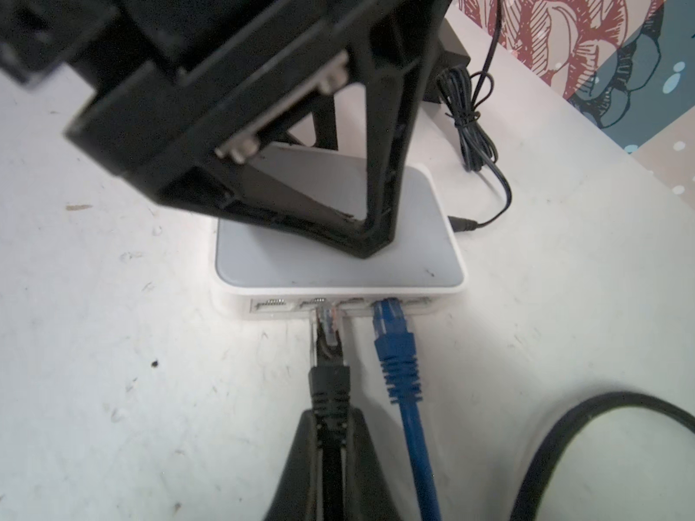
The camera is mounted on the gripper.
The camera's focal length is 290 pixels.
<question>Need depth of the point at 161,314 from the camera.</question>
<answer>10.3 centimetres.</answer>
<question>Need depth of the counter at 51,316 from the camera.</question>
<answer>9.1 centimetres.</answer>
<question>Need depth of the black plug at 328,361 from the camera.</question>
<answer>9.7 centimetres.</answer>
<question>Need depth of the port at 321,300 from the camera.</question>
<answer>10.8 centimetres.</answer>
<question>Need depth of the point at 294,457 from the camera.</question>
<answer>7.2 centimetres.</answer>
